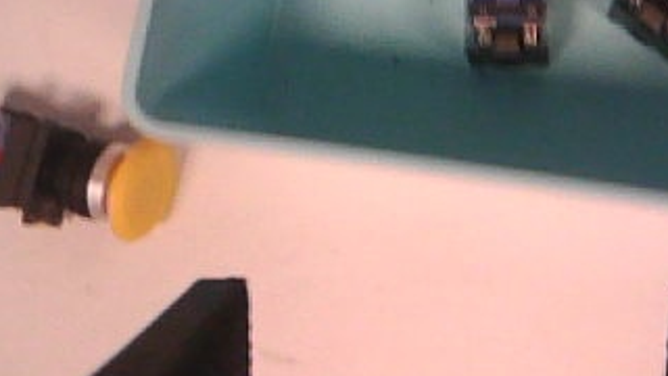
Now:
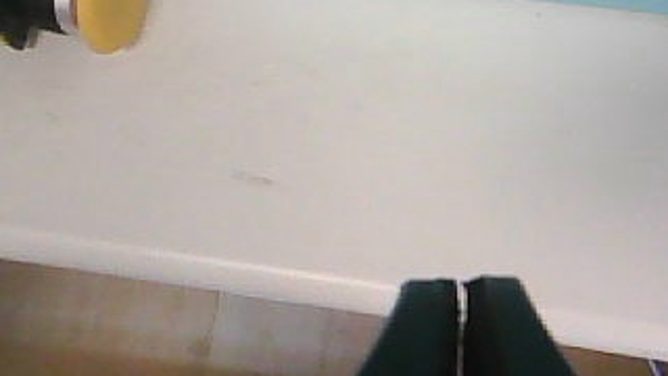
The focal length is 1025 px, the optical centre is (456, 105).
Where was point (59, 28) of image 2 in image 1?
[91, 216]
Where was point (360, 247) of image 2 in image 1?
out of view
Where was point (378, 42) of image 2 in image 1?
[399, 225]
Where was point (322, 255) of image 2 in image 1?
out of view
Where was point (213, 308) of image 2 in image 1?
hidden
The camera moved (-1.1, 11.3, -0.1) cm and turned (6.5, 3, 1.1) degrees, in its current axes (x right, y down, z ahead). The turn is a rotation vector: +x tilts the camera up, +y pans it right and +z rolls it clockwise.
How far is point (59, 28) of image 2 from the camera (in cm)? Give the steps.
Match in image 1: (91, 216)
Lens distortion: small
Corrected for the turn = (91, 216) rotated by (-6.5, -3, -1.1) degrees = (25, 347)
Disparity in y = 347 - 28 = 319 px
Pixels from centre = 347 - 105 = 242 px
Depth = (focal length * move down - pixels from centre * move ahead) / disparity = (1025 * 11.3 - 242 * (-0.1)) / 319 = (11582.5 - (-24.2)) / 319 = 11606.7 / 319 = 36.4 cm
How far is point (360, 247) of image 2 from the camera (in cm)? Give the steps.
Match in image 1: out of view, so can't triangulate
Estimated depth ≈ 36.2 cm
